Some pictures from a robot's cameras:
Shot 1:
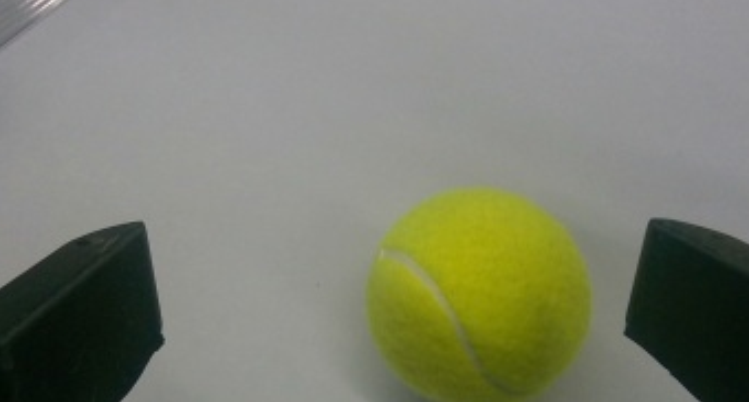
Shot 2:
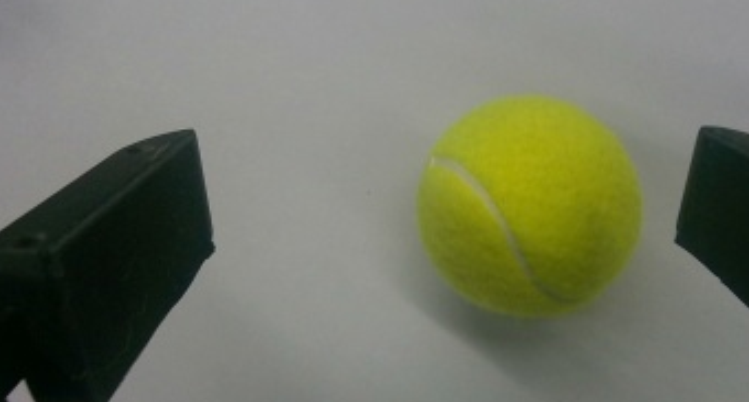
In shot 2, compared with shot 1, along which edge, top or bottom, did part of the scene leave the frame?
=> Top
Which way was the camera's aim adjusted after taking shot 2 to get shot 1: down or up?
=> Up
